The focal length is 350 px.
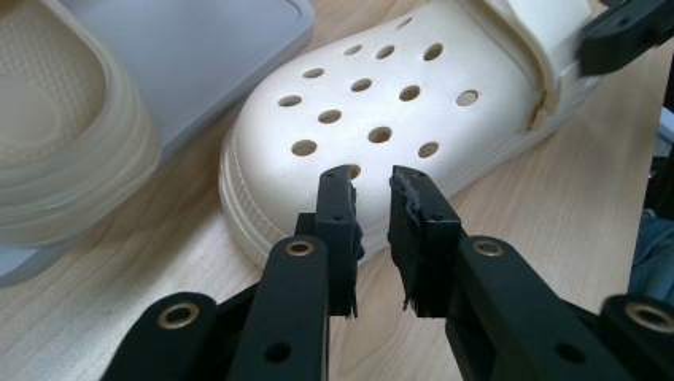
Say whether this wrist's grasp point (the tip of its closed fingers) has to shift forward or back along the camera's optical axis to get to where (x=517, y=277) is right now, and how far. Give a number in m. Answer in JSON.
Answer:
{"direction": "back", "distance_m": 0.048}

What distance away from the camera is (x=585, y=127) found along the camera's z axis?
0.270 meters

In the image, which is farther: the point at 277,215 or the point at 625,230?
the point at 625,230

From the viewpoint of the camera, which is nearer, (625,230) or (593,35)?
(593,35)

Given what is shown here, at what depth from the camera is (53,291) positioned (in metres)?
0.147

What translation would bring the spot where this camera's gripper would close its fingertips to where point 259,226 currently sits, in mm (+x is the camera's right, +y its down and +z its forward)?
(-37, 11, 12)

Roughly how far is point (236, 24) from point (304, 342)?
0.221 m

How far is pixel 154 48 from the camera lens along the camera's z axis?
20.0 centimetres

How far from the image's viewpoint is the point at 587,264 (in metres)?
0.215

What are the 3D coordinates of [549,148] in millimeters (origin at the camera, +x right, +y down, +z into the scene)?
(155, -31, 251)

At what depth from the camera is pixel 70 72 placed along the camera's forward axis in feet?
0.458

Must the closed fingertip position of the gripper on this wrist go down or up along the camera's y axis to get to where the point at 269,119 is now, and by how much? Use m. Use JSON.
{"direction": "up", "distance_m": 0.027}

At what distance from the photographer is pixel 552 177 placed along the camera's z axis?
0.787ft

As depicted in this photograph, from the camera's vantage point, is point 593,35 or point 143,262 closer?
point 593,35

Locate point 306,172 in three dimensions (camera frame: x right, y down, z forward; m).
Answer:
(-0.010, -0.006, 0.111)

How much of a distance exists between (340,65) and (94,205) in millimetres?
115

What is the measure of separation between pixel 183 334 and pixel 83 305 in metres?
0.129

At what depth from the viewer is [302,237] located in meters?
0.075

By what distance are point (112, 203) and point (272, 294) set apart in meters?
0.115

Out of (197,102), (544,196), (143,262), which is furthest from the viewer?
(544,196)

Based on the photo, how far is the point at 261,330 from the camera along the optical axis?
53 millimetres

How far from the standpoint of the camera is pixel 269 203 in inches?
4.32

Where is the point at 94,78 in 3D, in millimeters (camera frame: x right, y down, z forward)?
(-95, -44, 134)

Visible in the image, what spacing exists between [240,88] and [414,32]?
0.342 ft

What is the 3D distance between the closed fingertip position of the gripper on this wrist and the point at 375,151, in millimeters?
20

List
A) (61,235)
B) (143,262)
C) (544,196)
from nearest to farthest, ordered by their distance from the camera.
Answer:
1. (61,235)
2. (143,262)
3. (544,196)

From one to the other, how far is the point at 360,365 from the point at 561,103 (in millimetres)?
153
